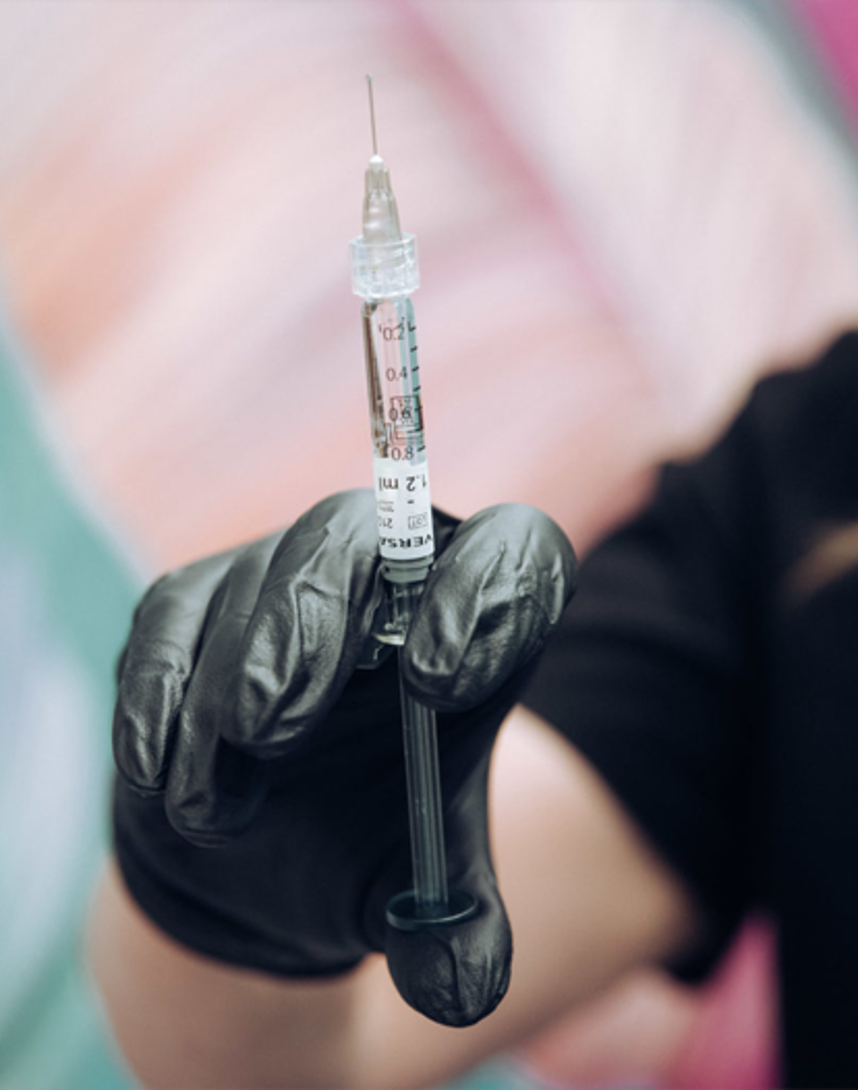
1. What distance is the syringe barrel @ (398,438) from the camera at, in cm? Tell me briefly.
Seen from the camera, the syringe barrel @ (398,438) lies at a depth of 28.6 centimetres.
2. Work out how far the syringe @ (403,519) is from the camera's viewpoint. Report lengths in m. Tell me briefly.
The range from the camera to the syringe @ (403,519) is 0.283 metres.
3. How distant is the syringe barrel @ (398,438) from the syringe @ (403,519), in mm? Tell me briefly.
Going straight from the syringe @ (403,519) to the syringe barrel @ (398,438) covers 14 millimetres.
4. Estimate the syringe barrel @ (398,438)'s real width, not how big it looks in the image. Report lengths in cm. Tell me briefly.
The real-world width of the syringe barrel @ (398,438) is close to 0.8 centimetres.
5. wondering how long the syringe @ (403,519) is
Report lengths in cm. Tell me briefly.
Judging from the image, the syringe @ (403,519) is about 14.2 centimetres long.
